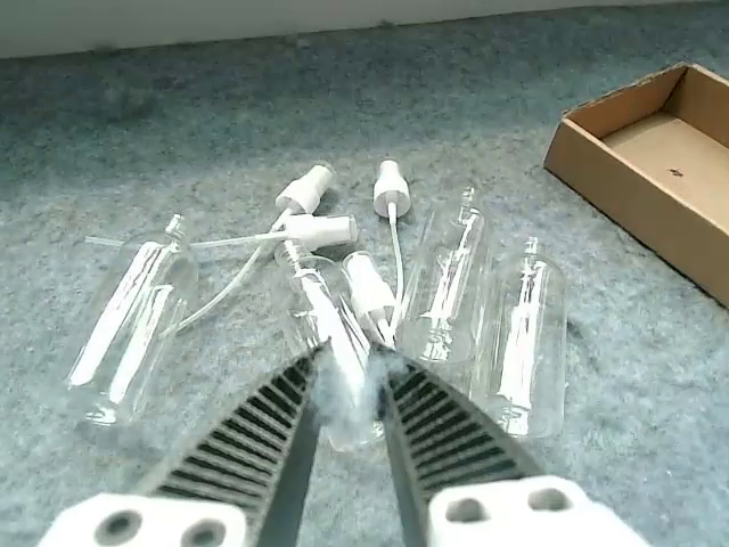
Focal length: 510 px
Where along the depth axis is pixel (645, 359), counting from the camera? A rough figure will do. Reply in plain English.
278 mm or so.
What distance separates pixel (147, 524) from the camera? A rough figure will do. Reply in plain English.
That's 72 mm.
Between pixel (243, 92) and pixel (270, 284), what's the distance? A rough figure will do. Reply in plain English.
Straight line: 189 mm.
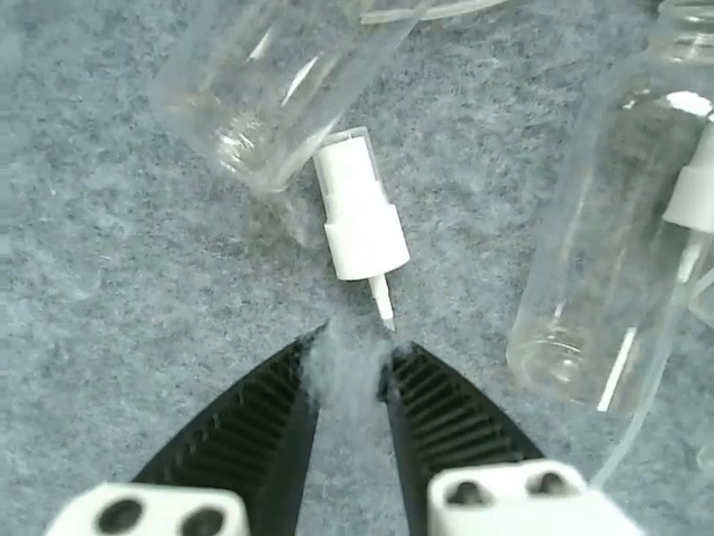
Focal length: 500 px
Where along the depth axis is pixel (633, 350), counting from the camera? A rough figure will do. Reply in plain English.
181 mm or so.
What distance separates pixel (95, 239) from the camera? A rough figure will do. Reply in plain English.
That's 164 mm.
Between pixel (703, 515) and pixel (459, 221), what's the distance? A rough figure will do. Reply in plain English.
Straight line: 165 mm.
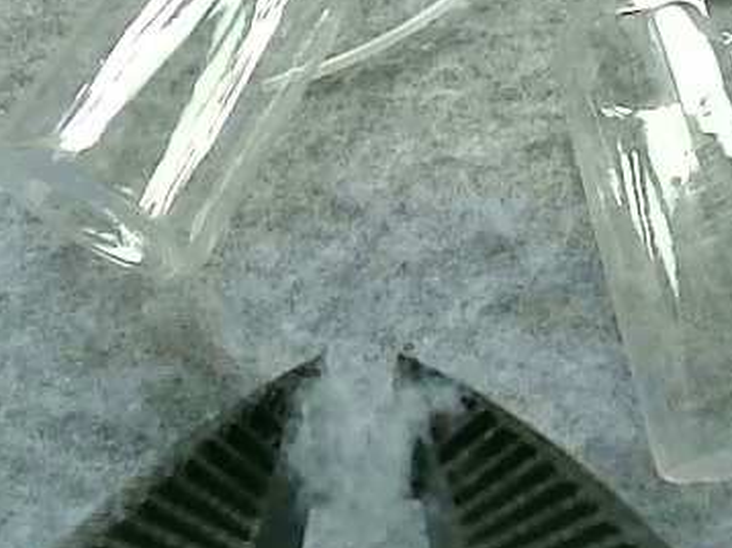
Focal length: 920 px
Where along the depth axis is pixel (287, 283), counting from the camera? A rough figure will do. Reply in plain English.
182 mm or so.
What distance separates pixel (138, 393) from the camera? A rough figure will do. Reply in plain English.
That's 173 mm.
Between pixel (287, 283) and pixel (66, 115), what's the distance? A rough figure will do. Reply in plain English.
Straight line: 53 mm.
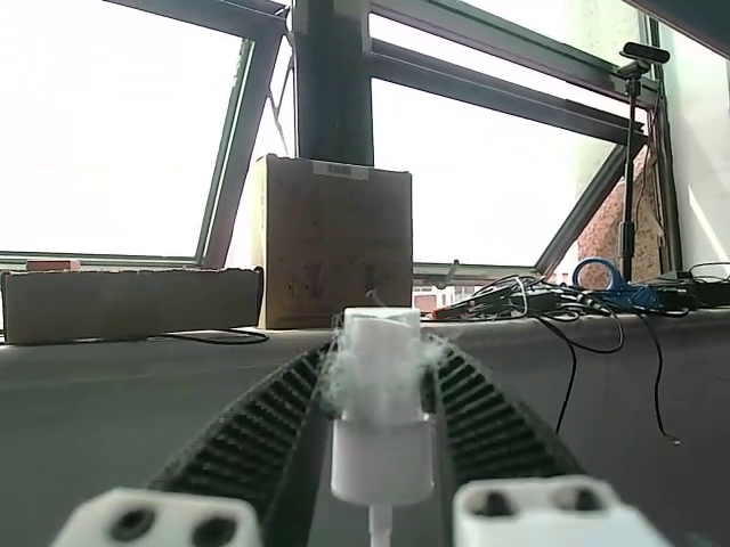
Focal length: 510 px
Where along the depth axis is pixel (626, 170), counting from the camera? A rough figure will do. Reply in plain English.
1358 mm or so.
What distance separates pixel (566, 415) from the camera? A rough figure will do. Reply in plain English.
That's 764 mm.
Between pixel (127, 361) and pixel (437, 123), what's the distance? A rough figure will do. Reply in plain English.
Straight line: 937 mm.
